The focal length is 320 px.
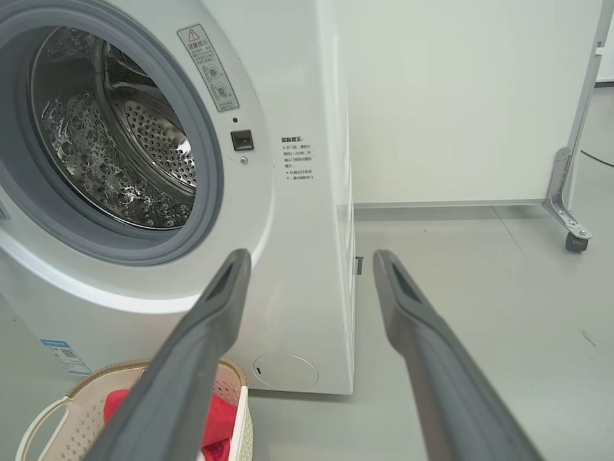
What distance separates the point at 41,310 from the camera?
1.625 feet

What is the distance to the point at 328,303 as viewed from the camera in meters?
0.403

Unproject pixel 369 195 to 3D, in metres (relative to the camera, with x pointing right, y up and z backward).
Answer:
(0.191, 0.107, -0.980)

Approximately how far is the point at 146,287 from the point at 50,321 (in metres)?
0.210

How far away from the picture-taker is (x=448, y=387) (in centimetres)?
6.2

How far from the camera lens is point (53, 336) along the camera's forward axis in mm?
531

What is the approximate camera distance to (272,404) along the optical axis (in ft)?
1.752

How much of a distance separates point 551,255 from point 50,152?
1.081 m

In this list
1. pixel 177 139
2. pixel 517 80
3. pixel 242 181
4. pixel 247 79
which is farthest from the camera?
pixel 517 80

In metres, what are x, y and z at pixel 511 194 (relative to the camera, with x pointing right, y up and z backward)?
(0.595, 0.105, -0.927)

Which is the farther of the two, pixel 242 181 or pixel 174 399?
pixel 242 181

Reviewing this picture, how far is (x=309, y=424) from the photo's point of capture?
1.643 ft

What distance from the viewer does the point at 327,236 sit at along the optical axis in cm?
34.6

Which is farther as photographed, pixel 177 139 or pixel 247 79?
pixel 177 139

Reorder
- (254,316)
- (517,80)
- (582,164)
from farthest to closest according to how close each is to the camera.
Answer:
1. (582,164)
2. (517,80)
3. (254,316)

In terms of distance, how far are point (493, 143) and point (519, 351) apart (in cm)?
54.3

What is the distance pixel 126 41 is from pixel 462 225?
3.114 ft

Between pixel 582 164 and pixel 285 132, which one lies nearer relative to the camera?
pixel 285 132

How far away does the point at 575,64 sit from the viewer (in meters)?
0.729

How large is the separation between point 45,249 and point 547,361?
84.8 cm

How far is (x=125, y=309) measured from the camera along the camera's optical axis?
0.461 metres

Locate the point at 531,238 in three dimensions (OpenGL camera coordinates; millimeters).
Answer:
(617, -22, -875)

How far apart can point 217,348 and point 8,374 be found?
88.8 cm
